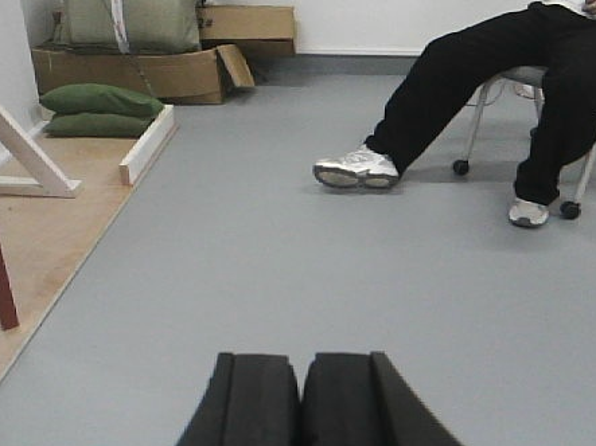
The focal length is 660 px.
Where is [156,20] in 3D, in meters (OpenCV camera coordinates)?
(-0.617, -0.885, 2.944)

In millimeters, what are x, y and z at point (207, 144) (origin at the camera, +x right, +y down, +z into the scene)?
(-363, -316, 2697)

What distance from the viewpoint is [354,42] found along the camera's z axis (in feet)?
11.460

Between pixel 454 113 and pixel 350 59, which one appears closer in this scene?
pixel 454 113

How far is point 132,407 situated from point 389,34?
8.527 ft

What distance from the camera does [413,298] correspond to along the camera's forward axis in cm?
173.5

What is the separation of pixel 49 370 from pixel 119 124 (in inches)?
54.94

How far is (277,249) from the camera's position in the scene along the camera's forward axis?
1.958 m

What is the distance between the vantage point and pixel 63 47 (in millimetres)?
3031

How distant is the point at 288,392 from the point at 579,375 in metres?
1.521

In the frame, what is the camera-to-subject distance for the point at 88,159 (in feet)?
8.253

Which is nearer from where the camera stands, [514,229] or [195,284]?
[195,284]

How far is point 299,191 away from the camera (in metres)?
2.305

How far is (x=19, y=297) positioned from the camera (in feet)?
5.637

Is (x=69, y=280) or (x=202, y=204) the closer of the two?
(x=69, y=280)

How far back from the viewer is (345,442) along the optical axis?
0.342 feet

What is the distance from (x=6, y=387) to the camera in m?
1.444

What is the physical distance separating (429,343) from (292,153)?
1.221 meters

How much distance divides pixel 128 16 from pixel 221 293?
1.694 metres

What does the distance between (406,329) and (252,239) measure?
0.595m

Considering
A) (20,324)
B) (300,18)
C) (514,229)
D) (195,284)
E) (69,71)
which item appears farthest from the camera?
(300,18)

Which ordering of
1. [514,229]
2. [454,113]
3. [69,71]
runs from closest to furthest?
[514,229] → [454,113] → [69,71]

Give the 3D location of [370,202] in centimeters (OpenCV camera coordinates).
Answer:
(24.2, -6.9, 223.1)
